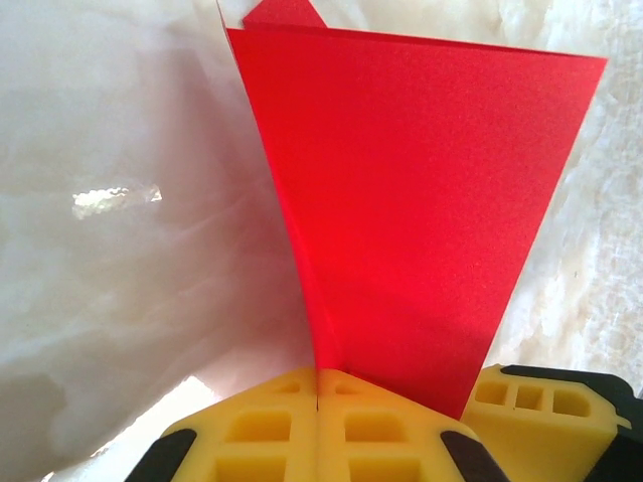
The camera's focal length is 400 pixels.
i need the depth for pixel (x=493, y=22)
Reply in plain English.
I'd say 16.9 cm.
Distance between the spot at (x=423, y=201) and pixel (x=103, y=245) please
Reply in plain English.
About 6.8 cm, straight-line.
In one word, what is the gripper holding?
Paper
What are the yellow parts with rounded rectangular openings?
They are the fingers of the gripper.
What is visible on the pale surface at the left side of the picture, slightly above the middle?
It is a small, shiny, reflective patch.
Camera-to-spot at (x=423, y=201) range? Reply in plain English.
About 8.2 cm from the camera.
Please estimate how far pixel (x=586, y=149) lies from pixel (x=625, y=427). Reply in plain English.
About 20.7 cm.
